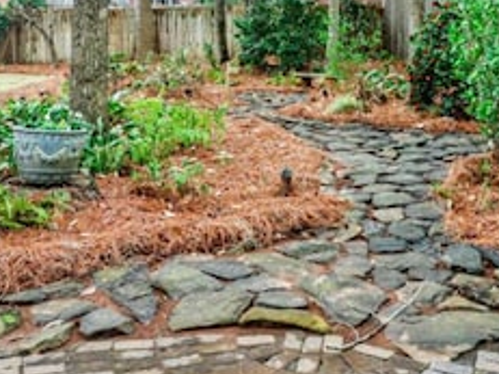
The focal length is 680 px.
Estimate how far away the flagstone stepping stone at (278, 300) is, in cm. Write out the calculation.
Edge pixels: (254, 299), (308, 299)
Physical size ≈ 20.9 cm
Size in pixels = 308 - 254 = 54 px
Distance = focal length * physical size / size in pixels = 680 * 20.9 / 54 = 263.2 cm
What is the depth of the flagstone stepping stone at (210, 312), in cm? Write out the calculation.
Edge pixels: (168, 316), (251, 302)
Physical size ≈ 31.6 cm
Size in pixels = sqrt((251 - 168)^2 + (316 - 302)^2) = 84 px
Distance = focal length * physical size / size in pixels = 680 * 31.6 / 84 = 255.8 cm
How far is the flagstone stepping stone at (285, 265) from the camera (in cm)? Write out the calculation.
Edge pixels: (244, 255), (310, 277)
Physical size ≈ 31.4 cm
Size in pixels = sqrt((310 - 244)^2 + (277 - 255)^2) = 70 px
Distance = focal length * physical size / size in pixels = 680 * 31.4 / 70 = 305.0 cm
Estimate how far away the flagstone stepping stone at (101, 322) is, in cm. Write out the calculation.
Edge pixels: (77, 327), (131, 320)
Physical size ≈ 19.3 cm
Size in pixels = sqrt((131 - 77)^2 + (327 - 320)^2) = 54 px
Distance = focal length * physical size / size in pixels = 680 * 19.3 / 54 = 243.0 cm
